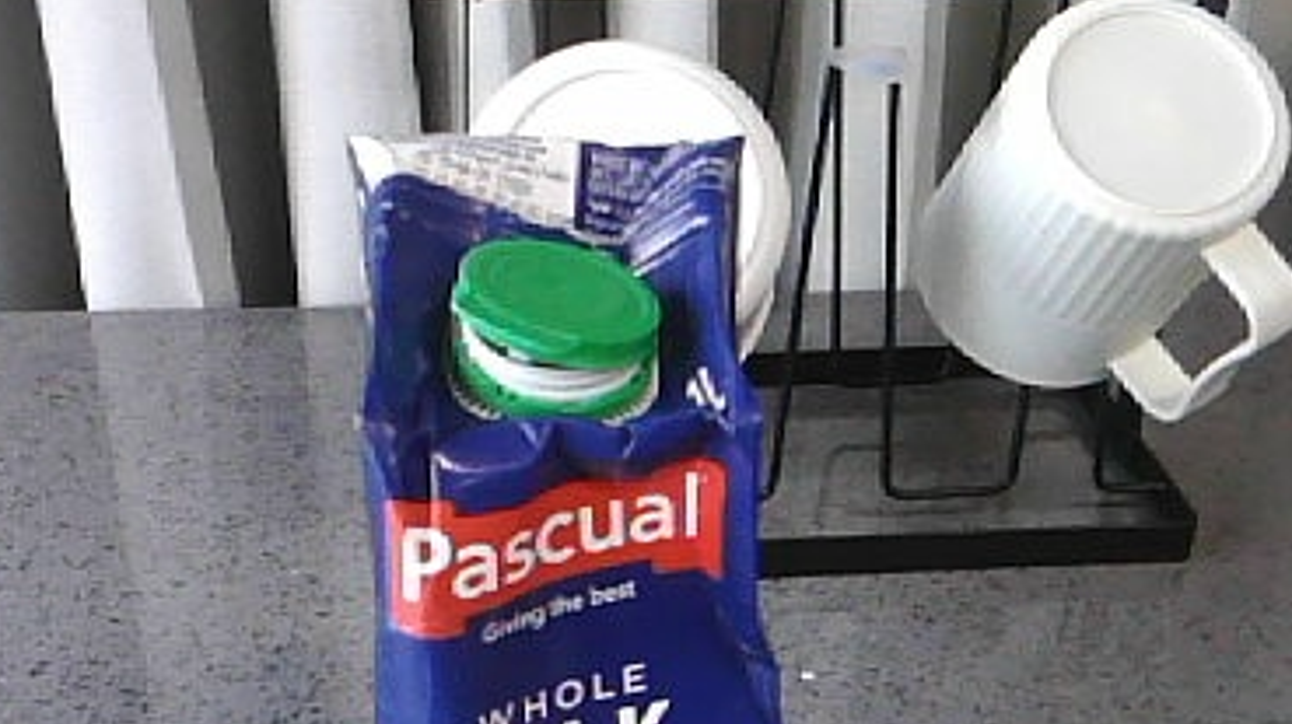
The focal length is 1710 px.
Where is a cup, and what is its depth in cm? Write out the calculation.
Location: (1111, 183)
Edges: (1037, 383), (1250, 46)
Span in pixels = sqrt((1250 - 1037)^2 + (383 - 46)^2) = 399 px
True span ≈ 11.2 cm
Distance = focal length * true span / span in pixels = 1710 * 11.2 / 399 = 48.0 cm
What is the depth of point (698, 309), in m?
0.25
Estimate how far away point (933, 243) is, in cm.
51.3
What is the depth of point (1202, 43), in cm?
46.1
